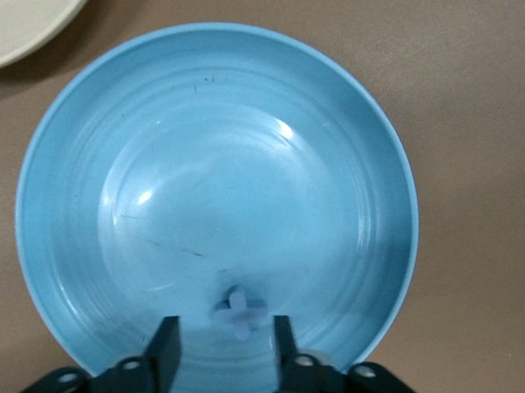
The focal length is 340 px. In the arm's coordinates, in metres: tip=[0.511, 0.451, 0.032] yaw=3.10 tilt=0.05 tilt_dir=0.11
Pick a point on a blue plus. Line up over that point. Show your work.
Blue plus: pixel (240, 309)
Spot straight below the gripper: (230, 312)
Offset right in the image ≈ 0.005 m
Offset up in the image ≈ 0.002 m
Image right, in the arm's axes = (cos(yaw), sin(yaw)) = (cos(3.10), sin(3.10)) = (-0.999, 0.042)
Image up, in the arm's axes = (-sin(yaw), cos(yaw)) = (-0.042, -0.999)
Move = offset right · image right + offset up · image up = 0.005 · (-0.999, 0.042) + 0.002 · (-0.042, -0.999) = (-0.005, -0.002) m
New position = tip + move = (0.511, 0.451) + (-0.005, -0.002) = (0.506, 0.449) m
Length of the move = √((-0.005)² + (-0.002)²) = 0.005 m
Lined up already (within 0.02 m)? 0.005 < 0.02, so yes
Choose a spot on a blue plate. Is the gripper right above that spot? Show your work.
Blue plate: pixel (221, 156)
Spot straight below the gripper: (230, 312)
Offset right in the image ≈ -0.004 m
Offset up in the image ≈ 0.086 m
Image right, in the arm's axes = (cos(yaw), sin(yaw)) = (cos(3.10), sin(3.10)) = (-0.999, 0.042)
Image up, in the arm's axes = (-sin(yaw), cos(yaw)) = (-0.042, -0.999)
Move = offset right · image right + offset up · image up = -0.004 · (-0.999, 0.042) + 0.086 · (-0.042, -0.999) = (0.000, -0.086) m
New position = tip + move = (0.511, 0.451) + (0.000, -0.086) = (0.511, 0.365) m
Length of the move = √(0.000² + (-0.086)²) = 0.086 m
Lined up (within 0.02 m)? 0.086 ≥ 0.02, so no
